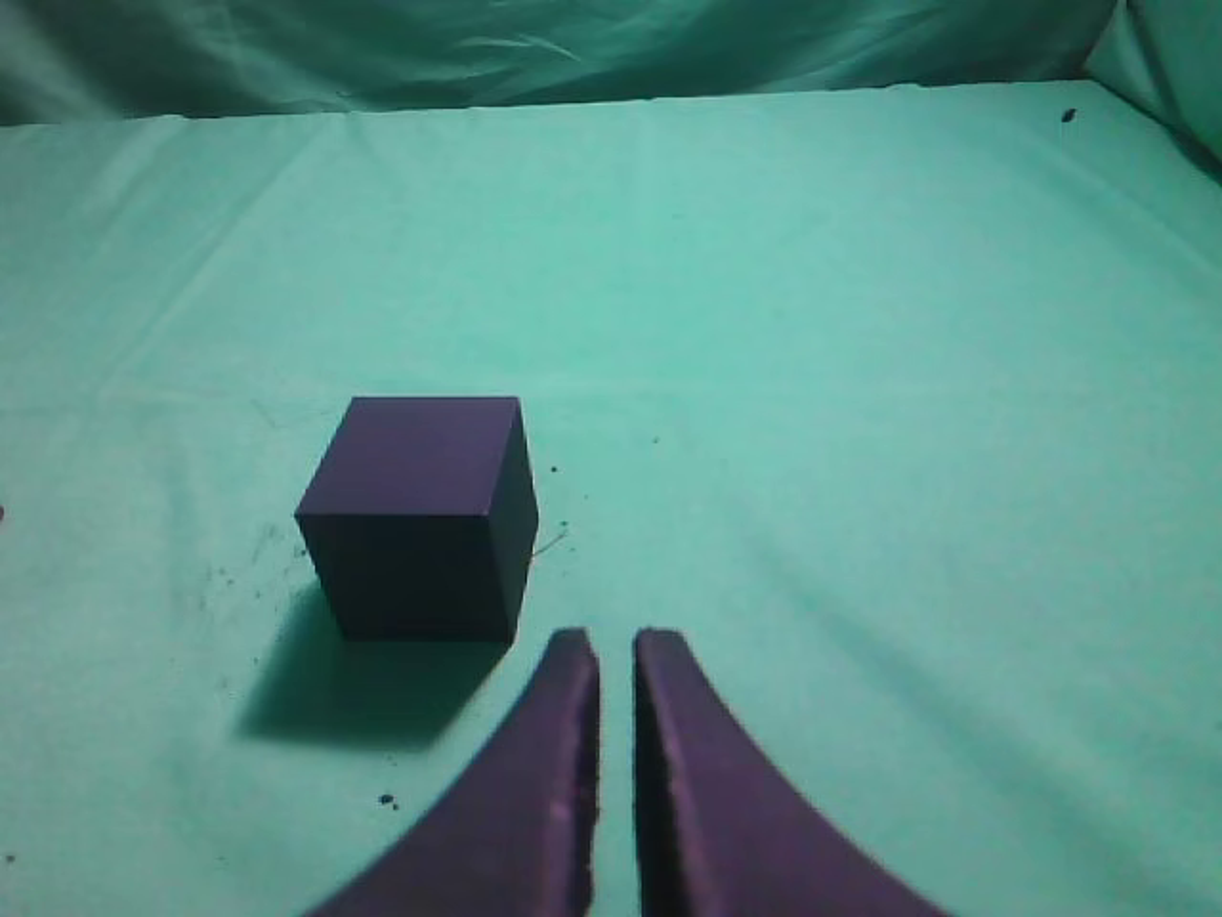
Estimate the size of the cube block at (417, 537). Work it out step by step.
Actual size: about 7.6 cm
Edges: (417, 398), (417, 640)
Size in pixels = 640 - 398 = 242 px
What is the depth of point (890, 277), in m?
0.449
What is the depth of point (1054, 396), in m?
0.368
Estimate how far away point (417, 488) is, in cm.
26.7
